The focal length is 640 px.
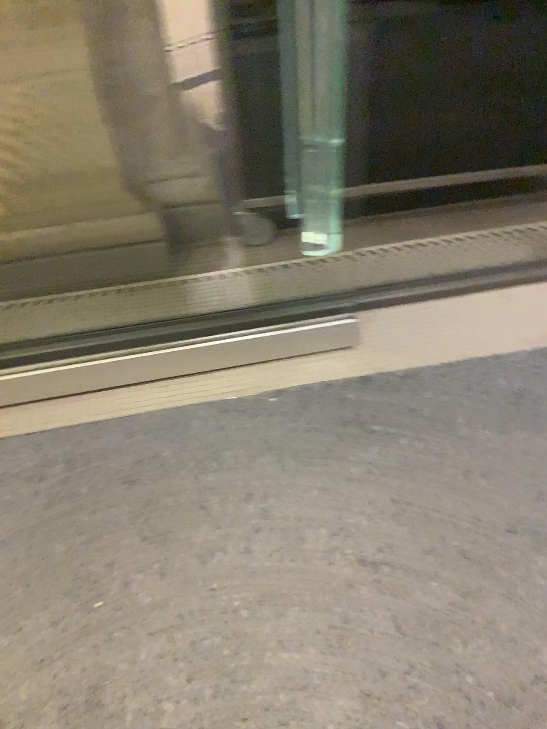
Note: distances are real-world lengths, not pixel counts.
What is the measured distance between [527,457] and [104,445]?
1.07 meters

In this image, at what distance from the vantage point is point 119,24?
1.71m

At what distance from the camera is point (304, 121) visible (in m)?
1.97

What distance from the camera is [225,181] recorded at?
7.23 feet

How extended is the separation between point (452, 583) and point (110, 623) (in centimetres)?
72

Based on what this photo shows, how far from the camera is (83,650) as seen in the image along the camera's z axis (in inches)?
51.5

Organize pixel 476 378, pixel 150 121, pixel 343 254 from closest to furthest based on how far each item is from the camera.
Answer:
pixel 476 378, pixel 150 121, pixel 343 254

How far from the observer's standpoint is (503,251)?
2.18m

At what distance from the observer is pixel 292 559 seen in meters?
1.42

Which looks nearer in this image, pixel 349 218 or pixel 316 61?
pixel 316 61

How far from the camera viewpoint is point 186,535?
148 cm

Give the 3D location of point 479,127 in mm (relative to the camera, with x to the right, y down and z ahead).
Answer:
(647, -744, 1999)

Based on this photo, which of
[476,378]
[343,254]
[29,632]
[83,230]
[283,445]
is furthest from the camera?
[343,254]

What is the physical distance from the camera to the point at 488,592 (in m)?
1.34

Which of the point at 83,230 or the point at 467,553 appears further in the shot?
the point at 83,230

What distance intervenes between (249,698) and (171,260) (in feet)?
4.61

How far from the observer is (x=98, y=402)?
1773 millimetres

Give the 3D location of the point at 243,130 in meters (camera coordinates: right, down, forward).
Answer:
(-0.10, -0.79, 2.15)

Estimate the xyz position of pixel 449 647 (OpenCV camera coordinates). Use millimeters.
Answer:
(347, 559, 1264)

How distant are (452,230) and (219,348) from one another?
102cm

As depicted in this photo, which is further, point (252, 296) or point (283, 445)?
point (252, 296)

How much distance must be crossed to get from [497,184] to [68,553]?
1.76m

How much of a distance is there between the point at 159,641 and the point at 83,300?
47.1 inches
